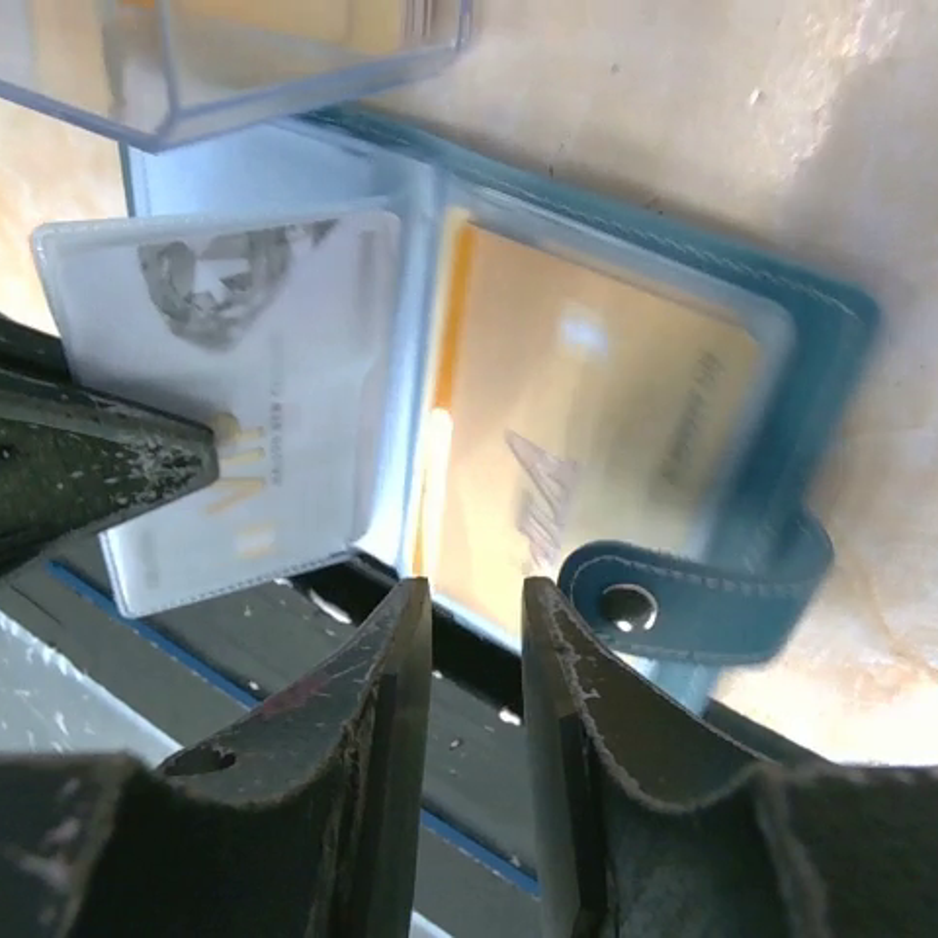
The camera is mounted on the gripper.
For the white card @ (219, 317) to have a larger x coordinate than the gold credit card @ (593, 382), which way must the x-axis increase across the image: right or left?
left
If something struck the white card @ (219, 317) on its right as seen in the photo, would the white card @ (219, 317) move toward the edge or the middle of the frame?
the edge
